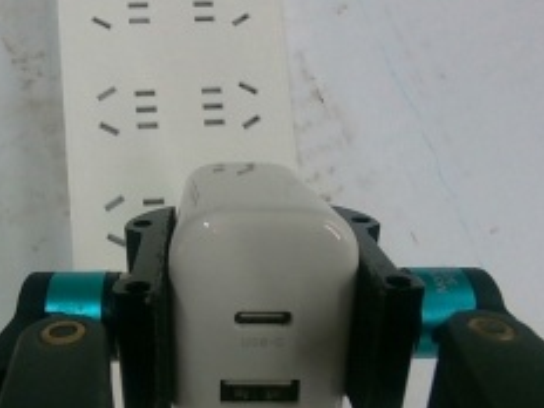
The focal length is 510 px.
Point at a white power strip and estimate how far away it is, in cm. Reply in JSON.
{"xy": [179, 104], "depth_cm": 19.2}
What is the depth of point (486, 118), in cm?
23.8
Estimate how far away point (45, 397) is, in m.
0.06
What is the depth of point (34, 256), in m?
0.21
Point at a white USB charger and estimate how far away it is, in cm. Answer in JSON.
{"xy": [254, 338], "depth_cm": 9.1}
